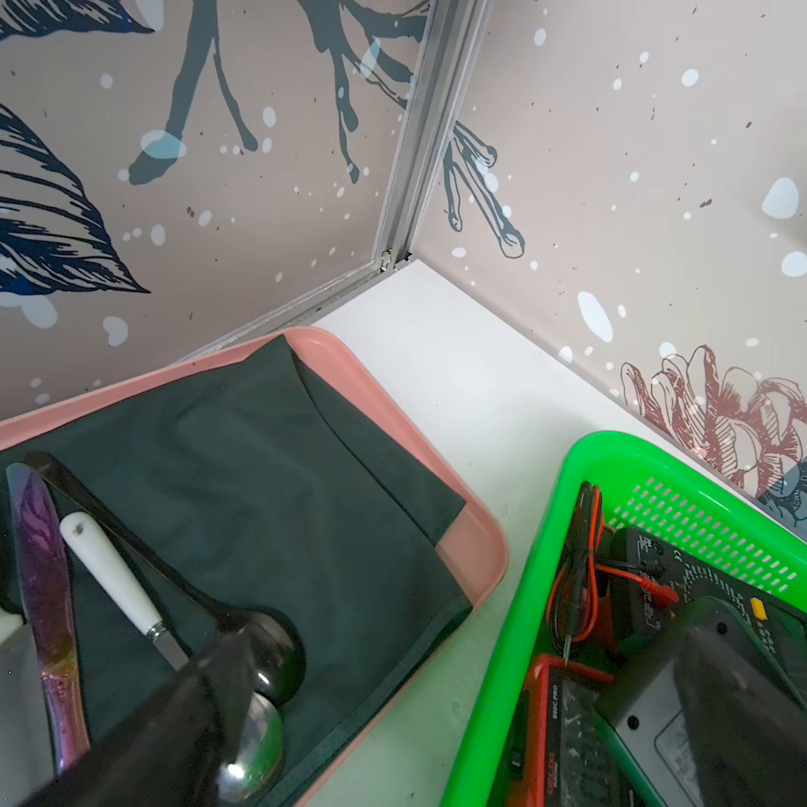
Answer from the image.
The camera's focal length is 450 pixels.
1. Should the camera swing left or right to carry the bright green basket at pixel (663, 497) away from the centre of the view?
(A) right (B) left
(B)
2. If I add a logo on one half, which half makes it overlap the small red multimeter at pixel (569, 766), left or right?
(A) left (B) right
(B)
